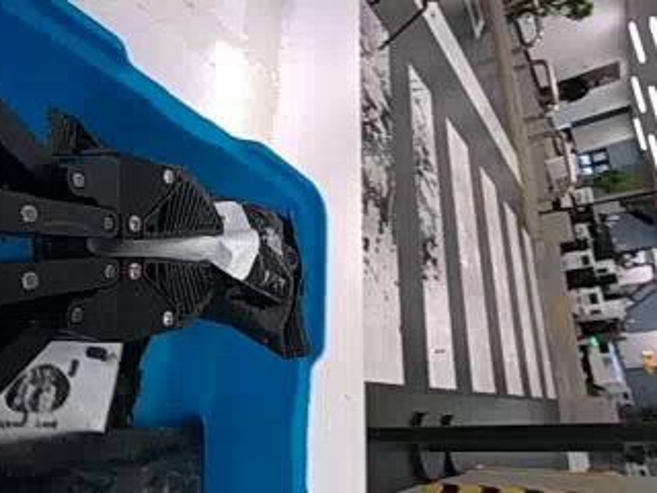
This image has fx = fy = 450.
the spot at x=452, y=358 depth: 2.71 meters
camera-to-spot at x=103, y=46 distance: 0.21 meters
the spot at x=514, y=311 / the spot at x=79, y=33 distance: 4.59 meters
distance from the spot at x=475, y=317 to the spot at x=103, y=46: 3.32 meters
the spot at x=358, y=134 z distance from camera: 0.57 meters
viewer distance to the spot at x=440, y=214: 3.06 meters
